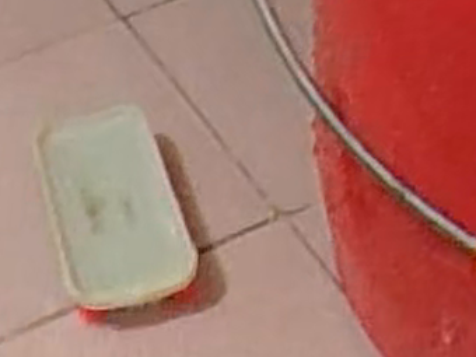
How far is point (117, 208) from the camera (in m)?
0.578
